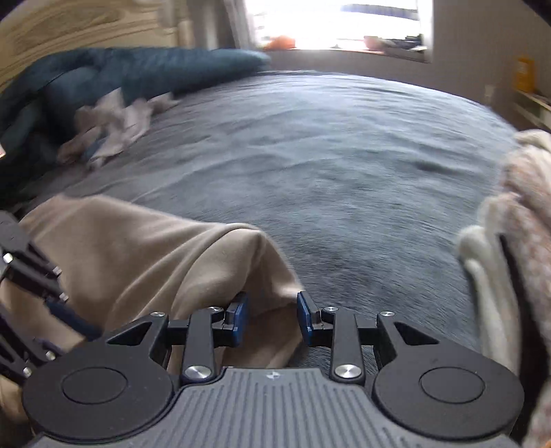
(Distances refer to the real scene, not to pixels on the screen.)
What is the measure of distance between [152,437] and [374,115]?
661mm

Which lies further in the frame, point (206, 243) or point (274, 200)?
point (274, 200)

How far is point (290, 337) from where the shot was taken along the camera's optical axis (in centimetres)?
15.4

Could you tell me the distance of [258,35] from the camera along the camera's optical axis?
173.1 centimetres

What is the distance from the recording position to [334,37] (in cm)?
191.9

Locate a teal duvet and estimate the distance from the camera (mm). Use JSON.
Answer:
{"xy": [145, 69], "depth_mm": 809}

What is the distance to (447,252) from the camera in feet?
0.724

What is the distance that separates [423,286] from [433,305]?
0.022 metres

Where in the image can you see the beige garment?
(155,251)

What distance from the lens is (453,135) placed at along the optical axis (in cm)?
45.0

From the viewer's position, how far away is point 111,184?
409mm

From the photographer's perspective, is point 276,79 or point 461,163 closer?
point 461,163

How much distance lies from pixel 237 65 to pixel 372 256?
4.284 feet

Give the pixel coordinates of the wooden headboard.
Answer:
(69, 23)

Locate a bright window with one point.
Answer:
[344, 23]

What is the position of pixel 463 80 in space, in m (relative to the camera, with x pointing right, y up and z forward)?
(1.352, 1.109, 1.196)

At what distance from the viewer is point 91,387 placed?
4.3 centimetres

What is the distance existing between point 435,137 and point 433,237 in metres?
0.336

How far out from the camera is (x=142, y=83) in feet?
2.649

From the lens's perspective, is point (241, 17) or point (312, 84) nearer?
point (312, 84)

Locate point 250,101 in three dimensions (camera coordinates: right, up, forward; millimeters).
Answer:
(-69, 410, 710)
